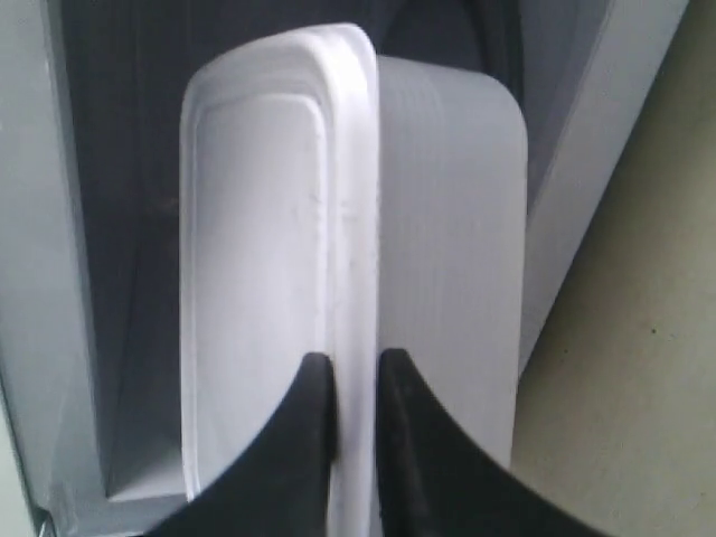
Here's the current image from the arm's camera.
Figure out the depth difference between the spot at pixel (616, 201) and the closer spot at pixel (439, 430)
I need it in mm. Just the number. 172
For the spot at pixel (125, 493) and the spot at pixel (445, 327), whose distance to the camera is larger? spot at pixel (125, 493)
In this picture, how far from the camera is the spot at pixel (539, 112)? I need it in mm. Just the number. 230
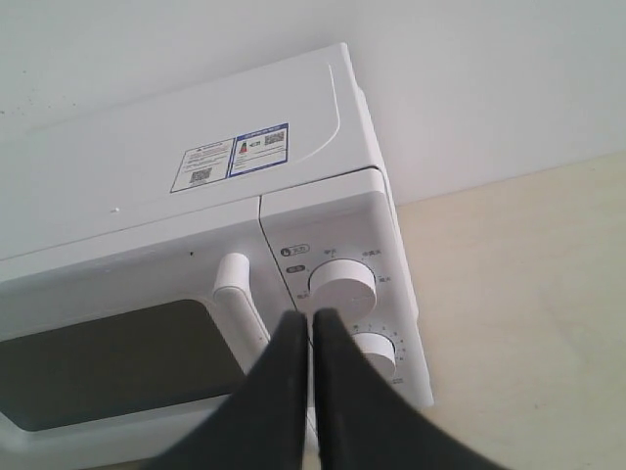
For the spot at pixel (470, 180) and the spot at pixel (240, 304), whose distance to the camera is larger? spot at pixel (470, 180)
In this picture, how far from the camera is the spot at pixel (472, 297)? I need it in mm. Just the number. 535
